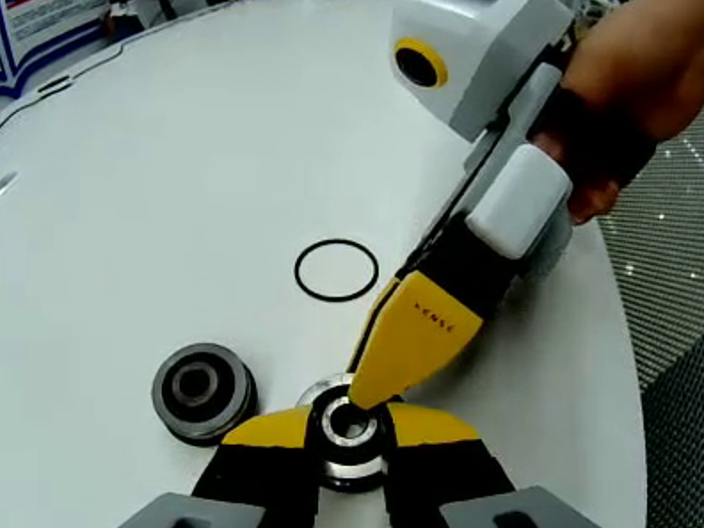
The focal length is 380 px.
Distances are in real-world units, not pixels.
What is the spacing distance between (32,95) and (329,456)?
1.01 metres

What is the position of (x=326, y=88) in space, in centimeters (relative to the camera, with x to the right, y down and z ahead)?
(-2.8, -19.6, 38.7)

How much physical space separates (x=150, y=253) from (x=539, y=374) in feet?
0.75

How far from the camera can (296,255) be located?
0.21 meters

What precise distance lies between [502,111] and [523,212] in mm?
64

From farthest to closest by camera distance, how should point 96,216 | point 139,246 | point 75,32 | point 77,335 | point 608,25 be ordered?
1. point 75,32
2. point 96,216
3. point 139,246
4. point 77,335
5. point 608,25

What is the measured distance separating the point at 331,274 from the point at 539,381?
0.12 metres

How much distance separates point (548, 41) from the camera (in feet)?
0.37

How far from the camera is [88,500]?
0.358ft

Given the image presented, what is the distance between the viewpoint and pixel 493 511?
54mm

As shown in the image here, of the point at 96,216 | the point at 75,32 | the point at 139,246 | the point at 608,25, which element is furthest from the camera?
the point at 75,32

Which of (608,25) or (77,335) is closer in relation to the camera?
(608,25)

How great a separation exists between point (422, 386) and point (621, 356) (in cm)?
10.5

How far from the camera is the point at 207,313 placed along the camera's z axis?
183mm

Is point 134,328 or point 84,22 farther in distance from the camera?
point 84,22

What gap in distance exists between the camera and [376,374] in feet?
0.40

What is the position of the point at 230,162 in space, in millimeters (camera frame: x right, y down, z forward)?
(-98, -80, 284)

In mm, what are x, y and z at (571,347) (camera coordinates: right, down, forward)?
(106, 42, 158)

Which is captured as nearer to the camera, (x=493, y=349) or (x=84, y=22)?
(x=493, y=349)

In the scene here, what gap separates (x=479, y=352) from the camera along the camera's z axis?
16.2 cm

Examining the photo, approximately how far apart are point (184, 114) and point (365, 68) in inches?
9.16

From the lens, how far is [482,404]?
14.5 cm

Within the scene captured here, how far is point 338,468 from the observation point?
11.6cm
